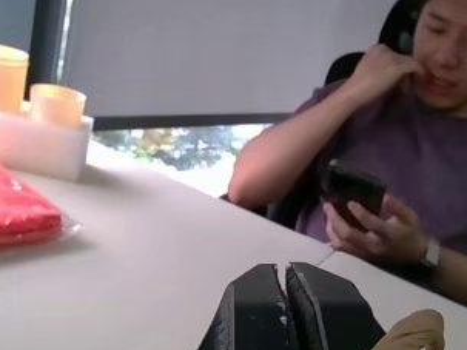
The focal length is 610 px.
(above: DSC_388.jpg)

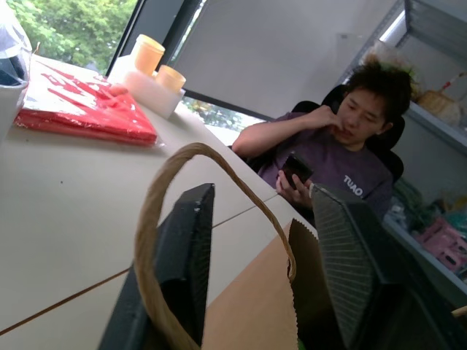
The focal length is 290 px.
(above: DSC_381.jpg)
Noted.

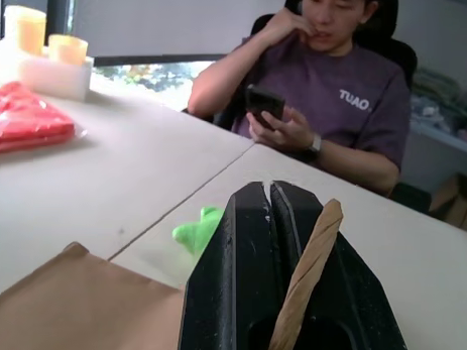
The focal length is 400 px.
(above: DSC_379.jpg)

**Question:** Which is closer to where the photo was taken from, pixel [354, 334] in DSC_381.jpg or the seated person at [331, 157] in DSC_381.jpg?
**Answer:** pixel [354, 334] in DSC_381.jpg

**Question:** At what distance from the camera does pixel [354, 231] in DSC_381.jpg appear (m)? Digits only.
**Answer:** 0.068

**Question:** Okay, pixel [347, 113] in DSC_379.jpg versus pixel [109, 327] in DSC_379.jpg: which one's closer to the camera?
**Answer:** pixel [109, 327] in DSC_379.jpg

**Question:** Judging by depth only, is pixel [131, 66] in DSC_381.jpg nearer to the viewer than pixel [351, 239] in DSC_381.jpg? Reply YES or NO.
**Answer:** NO

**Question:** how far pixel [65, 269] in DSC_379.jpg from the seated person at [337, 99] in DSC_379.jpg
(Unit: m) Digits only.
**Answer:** 0.819

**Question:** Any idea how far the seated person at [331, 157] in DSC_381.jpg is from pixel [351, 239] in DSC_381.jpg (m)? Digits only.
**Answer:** 0.978

